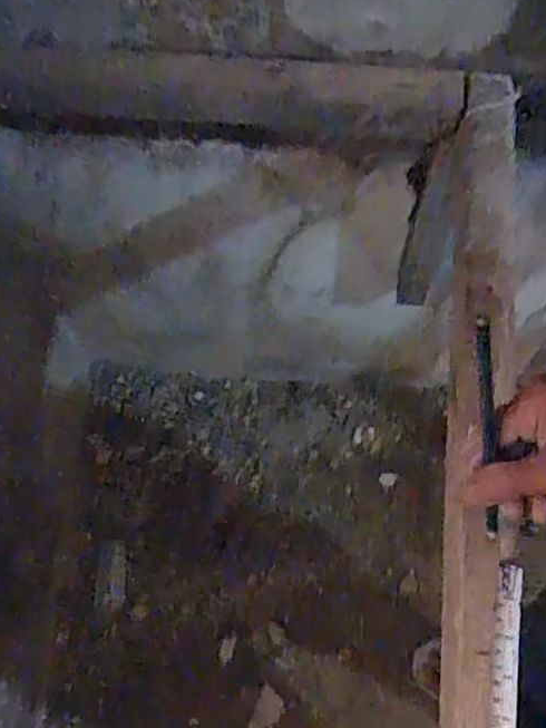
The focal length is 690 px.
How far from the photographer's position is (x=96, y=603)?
1181mm

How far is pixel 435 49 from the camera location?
62.4 centimetres

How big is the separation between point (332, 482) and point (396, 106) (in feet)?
2.408

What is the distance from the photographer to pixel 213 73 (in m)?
0.673

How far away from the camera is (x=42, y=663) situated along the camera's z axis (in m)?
1.112

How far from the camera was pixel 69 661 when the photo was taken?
1116 mm

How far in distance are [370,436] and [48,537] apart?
600mm

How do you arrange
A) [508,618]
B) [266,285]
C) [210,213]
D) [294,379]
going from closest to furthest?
[508,618] < [210,213] < [266,285] < [294,379]

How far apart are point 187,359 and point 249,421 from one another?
16.0 centimetres

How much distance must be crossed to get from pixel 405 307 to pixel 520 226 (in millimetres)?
201

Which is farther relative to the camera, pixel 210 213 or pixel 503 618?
pixel 210 213

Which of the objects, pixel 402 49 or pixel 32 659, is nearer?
pixel 402 49

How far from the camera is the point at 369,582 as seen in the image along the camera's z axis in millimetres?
1173

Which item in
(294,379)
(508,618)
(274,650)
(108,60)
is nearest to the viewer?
(508,618)

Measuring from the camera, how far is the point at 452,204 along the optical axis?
800 millimetres

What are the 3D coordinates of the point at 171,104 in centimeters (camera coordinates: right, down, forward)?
(-9.9, -24.9, 73.2)

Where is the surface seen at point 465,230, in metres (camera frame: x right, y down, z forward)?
(0.230, -0.154, 0.841)

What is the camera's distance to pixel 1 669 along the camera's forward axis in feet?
3.537

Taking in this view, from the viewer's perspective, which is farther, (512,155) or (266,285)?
(266,285)

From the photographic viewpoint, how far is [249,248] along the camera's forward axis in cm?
93.9

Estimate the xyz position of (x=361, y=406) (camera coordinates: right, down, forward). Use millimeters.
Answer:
(165, 83, 1272)

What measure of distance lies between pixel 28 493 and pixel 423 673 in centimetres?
73.7

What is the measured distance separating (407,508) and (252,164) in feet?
2.220
